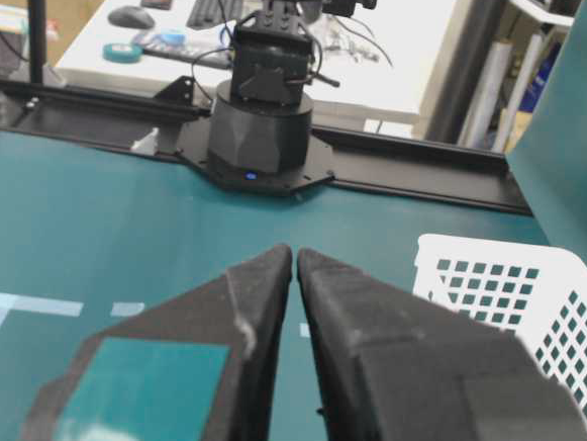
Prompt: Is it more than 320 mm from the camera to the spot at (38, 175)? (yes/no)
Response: yes

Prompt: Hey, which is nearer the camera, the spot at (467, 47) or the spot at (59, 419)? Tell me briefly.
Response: The spot at (59, 419) is the nearer one.

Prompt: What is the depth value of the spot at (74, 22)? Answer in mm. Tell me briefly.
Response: Around 2366 mm.

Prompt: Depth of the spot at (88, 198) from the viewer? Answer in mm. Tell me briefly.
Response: About 723 mm from the camera.

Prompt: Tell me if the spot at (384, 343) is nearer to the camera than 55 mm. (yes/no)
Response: no

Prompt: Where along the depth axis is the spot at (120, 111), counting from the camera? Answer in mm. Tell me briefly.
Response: Somewhere near 950 mm.

